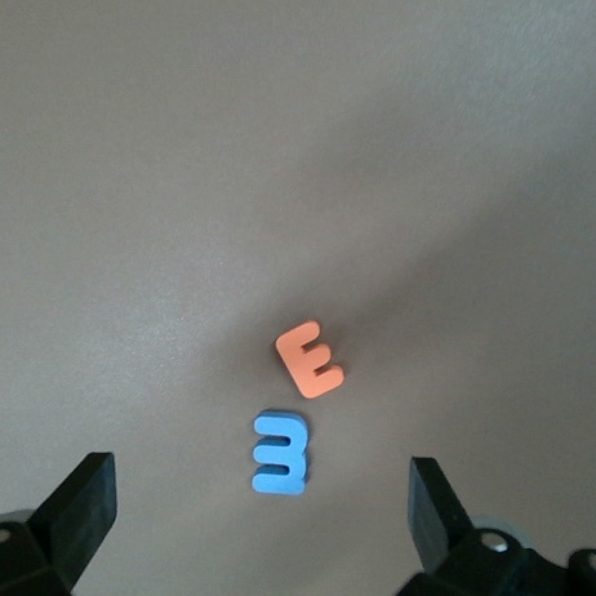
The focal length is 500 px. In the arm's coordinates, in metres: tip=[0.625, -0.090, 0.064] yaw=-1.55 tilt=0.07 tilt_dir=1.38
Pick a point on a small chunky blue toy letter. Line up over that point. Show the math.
Small chunky blue toy letter: pixel (280, 453)
Going straight down, the gripper lands at: (281, 418)
Offset right in the picture ≈ -0.001 m
Offset up in the picture ≈ -0.016 m
Picture right, in the arm's axes = (cos(yaw), sin(yaw)) = (cos(-1.55), sin(-1.55)) = (0.021, -1.000)
Picture up, in the arm's axes = (-sin(yaw), cos(yaw)) = (1.000, 0.021)
Move = offset right × picture right + offset up × picture up = -0.001 × (0.021, -1.000) + (-0.016) × (1.000, 0.021) = (-0.016, 0.001) m
New position = tip + move = (0.625, -0.090) + (-0.016, 0.001) = (0.609, -0.089) m
Length of the move = √((-0.016)² + 0.001²) = 0.016 m
Lined up already (within 0.02 m)? 0.016 < 0.02, so yes
